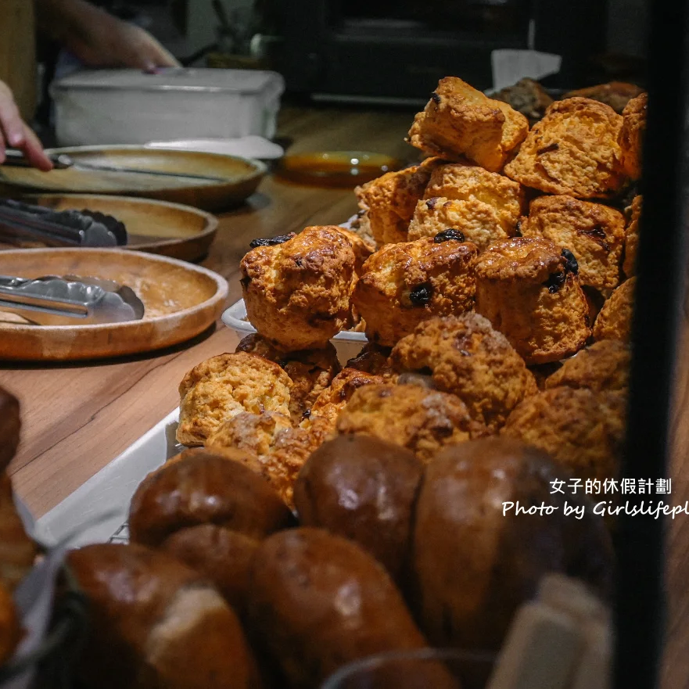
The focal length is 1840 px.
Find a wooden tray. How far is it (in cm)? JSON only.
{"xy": [134, 215], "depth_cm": 147.5}
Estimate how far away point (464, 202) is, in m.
0.966
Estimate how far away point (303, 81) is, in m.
2.165
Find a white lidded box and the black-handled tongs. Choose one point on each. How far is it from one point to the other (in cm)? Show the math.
White lidded box: pixel (163, 105), depth ~ 181.9 cm
Black-handled tongs: pixel (19, 217), depth ~ 137.5 cm
Difference across the image ~ 16.1 cm
Depth difference = 181.9 - 137.5 = 44.4 cm
Total distance = sqrt(difference across the image**2 + depth difference**2) = sqrt(16.1**2 + 44.4**2) = 47.2 cm
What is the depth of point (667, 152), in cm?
64.9
